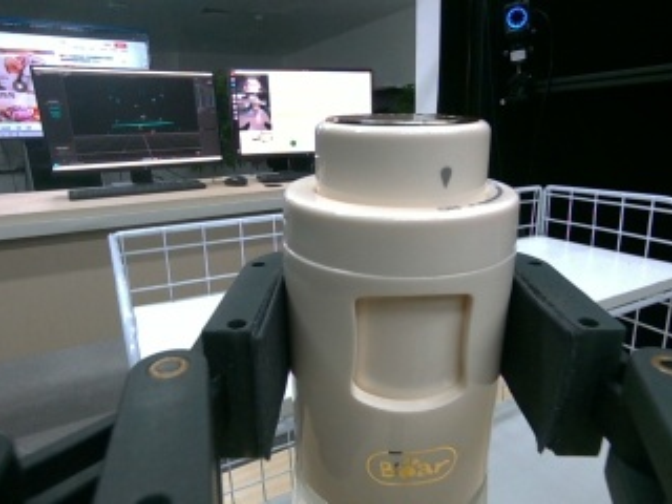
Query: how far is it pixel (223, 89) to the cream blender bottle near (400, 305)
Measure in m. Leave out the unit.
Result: 1.90
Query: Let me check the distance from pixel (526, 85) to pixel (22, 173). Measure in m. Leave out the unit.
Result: 3.94
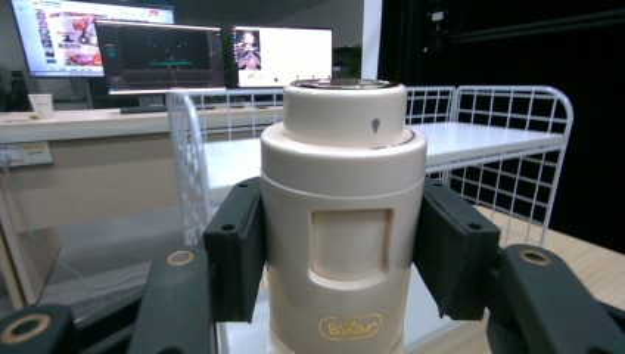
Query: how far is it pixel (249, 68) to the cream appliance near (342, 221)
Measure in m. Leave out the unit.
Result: 1.89
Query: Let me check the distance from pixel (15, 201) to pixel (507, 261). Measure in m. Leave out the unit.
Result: 1.60
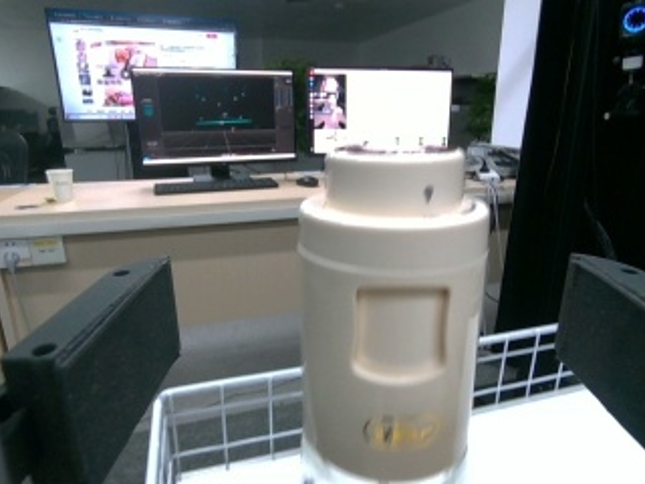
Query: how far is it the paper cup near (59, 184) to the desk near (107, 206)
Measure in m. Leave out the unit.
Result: 0.20
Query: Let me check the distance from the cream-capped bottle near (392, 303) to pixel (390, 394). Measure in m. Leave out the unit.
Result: 0.02
